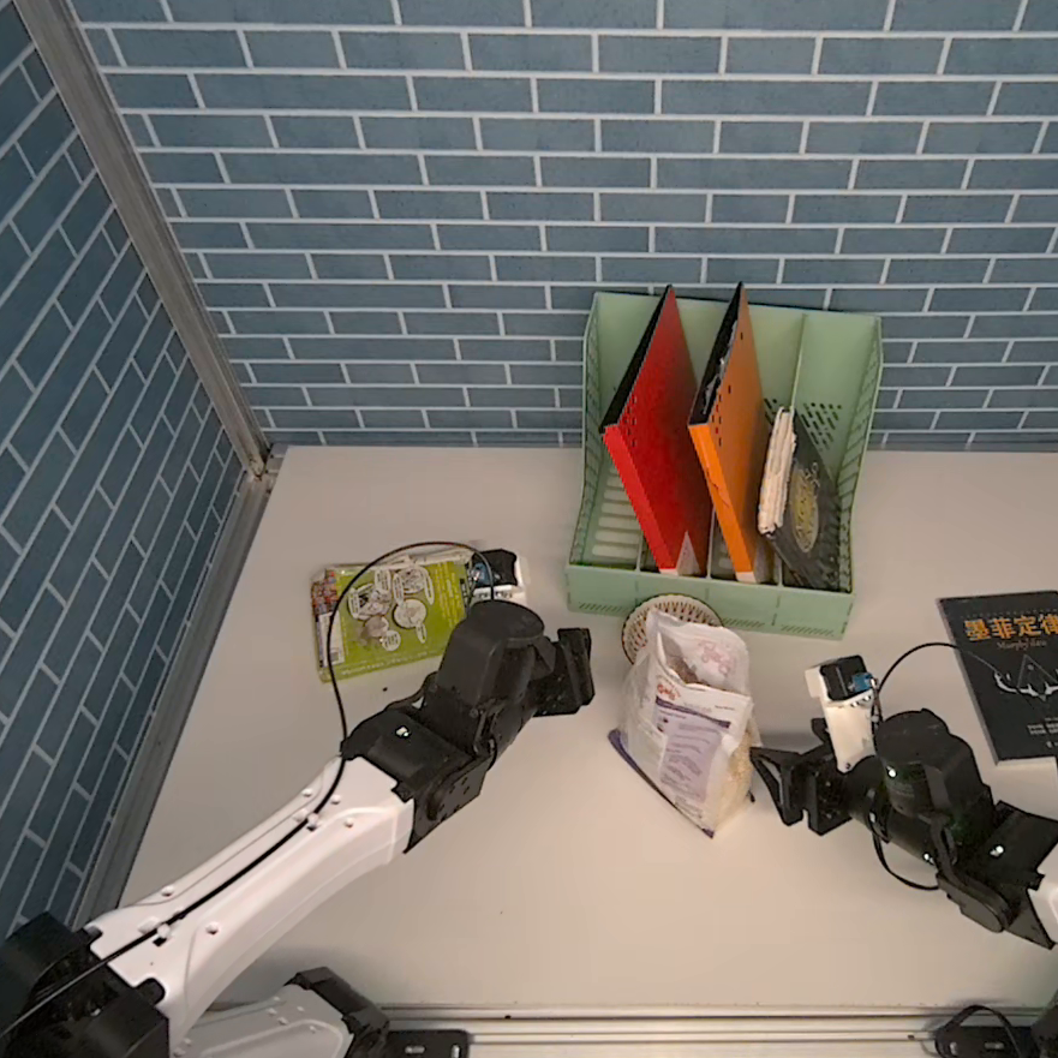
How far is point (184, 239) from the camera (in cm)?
101.8
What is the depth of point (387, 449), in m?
1.264
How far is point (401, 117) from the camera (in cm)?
90.7
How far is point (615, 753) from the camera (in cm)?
94.1
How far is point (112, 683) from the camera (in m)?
0.942
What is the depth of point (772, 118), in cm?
90.6
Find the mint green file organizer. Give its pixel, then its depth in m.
(826, 362), 1.050 m
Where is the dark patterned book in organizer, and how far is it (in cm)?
(813, 541), 101.6 cm
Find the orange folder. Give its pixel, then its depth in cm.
(734, 444), 93.5 cm
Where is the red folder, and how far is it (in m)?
(655, 444), 0.876 m
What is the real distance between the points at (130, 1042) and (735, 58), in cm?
88.7
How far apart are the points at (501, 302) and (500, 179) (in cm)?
16.0
